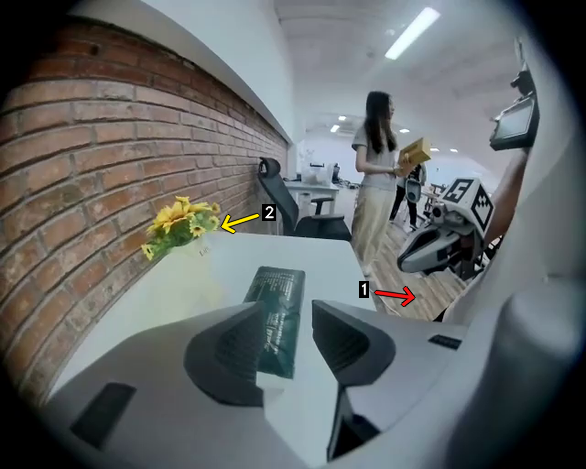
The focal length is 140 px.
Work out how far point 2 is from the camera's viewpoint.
Estimated at 700 millimetres.
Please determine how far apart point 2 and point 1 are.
~1683 millimetres
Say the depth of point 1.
Depth: 1004 millimetres.
